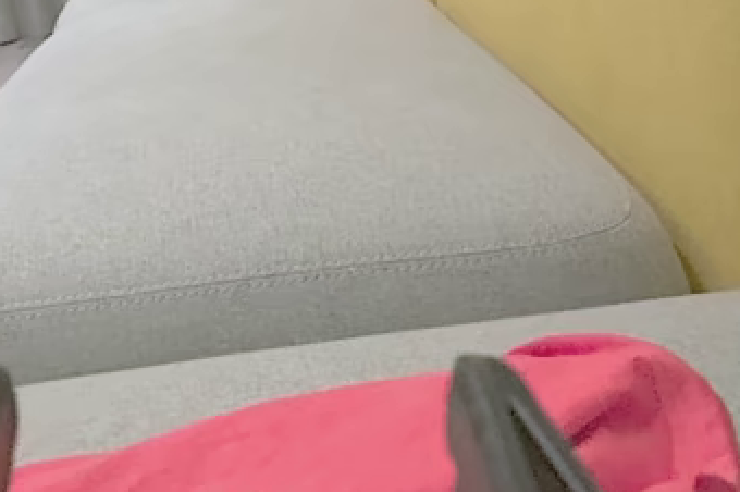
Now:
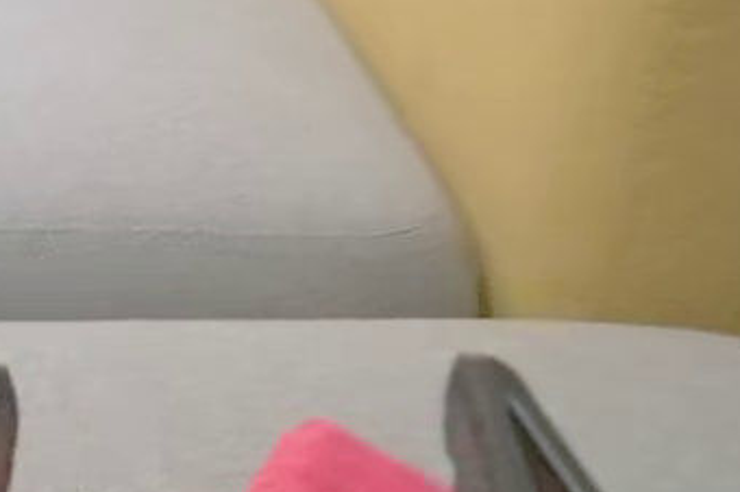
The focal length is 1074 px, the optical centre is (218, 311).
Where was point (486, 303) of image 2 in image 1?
[696, 281]
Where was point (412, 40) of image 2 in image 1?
[578, 54]
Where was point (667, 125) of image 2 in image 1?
out of view
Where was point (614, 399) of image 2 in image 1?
out of view
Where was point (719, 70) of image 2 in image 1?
out of view
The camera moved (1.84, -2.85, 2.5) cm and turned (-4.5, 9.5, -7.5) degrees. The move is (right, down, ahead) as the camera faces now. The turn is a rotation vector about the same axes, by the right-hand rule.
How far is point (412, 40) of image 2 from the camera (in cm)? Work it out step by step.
In image 1: (578, 54)
Lens distortion: small
Corrected for the turn = (578, 54) rotated by (4.5, -9.5, 7.5) degrees = (429, 13)
Shift in y = 13 - 40 = -27 px
Pixels from centre = 13 - 311 = -298 px
Depth = (focal length * move down - pixels from centre * move ahead) / shift = (1074 * (-2.85) - (-298) * 2.5) / (-27) = (-3060.9 - (-745)) / (-27) = -2315.9 / (-27) = 85.8 cm
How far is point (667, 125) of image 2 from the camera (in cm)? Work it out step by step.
In image 1: out of view, so can't triangulate
Estimated depth: about 54.2 cm
